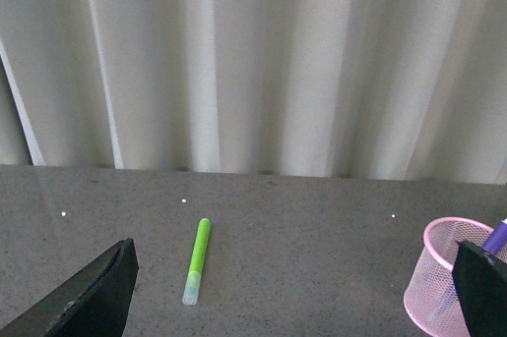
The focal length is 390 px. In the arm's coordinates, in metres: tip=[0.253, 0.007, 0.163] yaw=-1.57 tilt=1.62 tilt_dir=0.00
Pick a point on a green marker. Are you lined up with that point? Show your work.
Green marker: at (191, 291)
Spot straight below the gripper: below the image
Gap right in the image ≈ -0.072 m
Gap up in the image ≈ 0.243 m
Image right, in the arm's axes = (cos(yaw), sin(yaw)) = (cos(-1.57), sin(-1.57)) = (0.001, -1.000)
Image up, in the arm's axes = (-sin(yaw), cos(yaw)) = (1.000, 0.001)
Move = gap right × image right + gap up × image up = -0.072 × (0.001, -1.000) + 0.243 × (1.000, 0.001) = (0.243, 0.072) m
Target = tip + move = (0.253, 0.007) + (0.243, 0.072) = (0.496, 0.079) m
Length of the move = √(0.243² + 0.072²) = 0.253 m
Lined up (within 0.02 m)? 0.253 ≥ 0.02, so no
